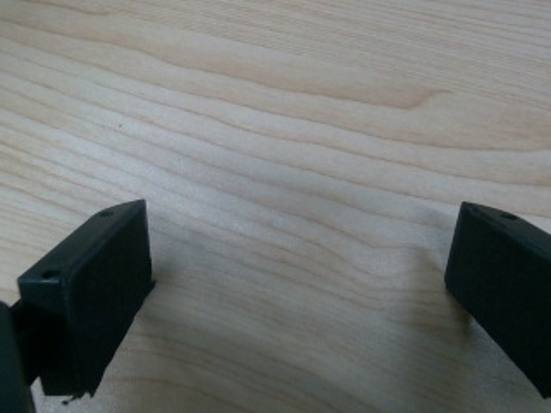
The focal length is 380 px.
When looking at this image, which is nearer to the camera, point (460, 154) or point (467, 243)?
point (467, 243)

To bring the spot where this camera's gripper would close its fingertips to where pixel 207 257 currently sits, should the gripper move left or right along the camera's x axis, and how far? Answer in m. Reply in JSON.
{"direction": "left", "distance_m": 0.023}

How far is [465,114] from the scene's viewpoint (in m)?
0.13

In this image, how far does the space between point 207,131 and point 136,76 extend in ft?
0.12

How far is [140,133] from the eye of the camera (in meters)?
0.12

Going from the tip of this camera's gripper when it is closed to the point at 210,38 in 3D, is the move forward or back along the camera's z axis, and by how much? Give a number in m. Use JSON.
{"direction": "forward", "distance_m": 0.033}

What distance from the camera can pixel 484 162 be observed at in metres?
0.12

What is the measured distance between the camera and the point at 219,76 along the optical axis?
136 mm

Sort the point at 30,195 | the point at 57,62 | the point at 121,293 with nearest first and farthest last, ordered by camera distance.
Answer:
1. the point at 121,293
2. the point at 30,195
3. the point at 57,62

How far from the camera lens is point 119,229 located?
0.07 m

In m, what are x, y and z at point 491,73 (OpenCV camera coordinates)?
(0.079, -0.049, 0.139)

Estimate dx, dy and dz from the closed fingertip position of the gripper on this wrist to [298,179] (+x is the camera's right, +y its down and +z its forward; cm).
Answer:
(0.3, -1.5, 0.4)

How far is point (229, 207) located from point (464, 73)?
0.328 feet

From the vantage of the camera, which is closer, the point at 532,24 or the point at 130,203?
the point at 130,203

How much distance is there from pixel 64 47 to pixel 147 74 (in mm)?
38

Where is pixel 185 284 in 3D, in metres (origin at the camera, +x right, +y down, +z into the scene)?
(-0.025, 0.021, 0.100)

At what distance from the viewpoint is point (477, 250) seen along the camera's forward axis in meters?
0.08

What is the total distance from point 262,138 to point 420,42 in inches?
3.03

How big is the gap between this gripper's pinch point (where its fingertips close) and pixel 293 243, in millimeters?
7

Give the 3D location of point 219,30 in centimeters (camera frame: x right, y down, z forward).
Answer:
(-2.2, -7.0, 14.7)

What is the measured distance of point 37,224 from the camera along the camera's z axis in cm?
10.7

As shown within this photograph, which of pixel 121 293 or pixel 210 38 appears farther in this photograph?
pixel 210 38

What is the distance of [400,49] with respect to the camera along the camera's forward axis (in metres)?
0.14

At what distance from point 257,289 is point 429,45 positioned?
115 millimetres

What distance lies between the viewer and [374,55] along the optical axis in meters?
0.14

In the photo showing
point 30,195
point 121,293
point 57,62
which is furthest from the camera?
point 57,62

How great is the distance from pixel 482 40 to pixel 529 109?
0.04m
